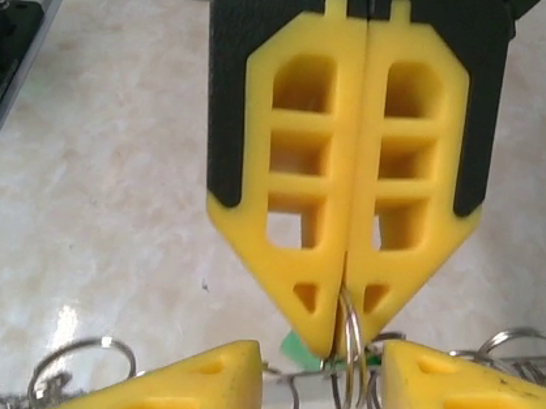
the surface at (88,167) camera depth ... 0.399m
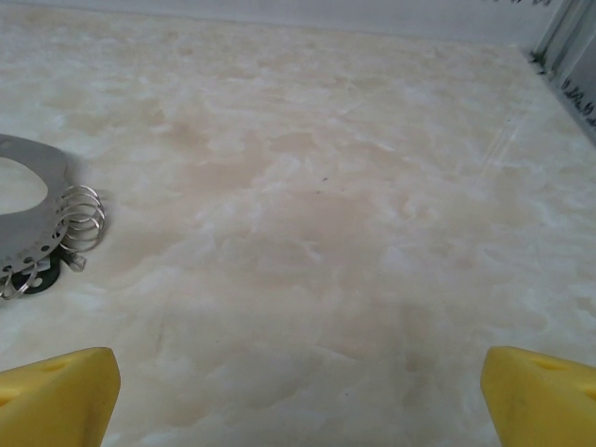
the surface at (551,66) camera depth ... 0.461m
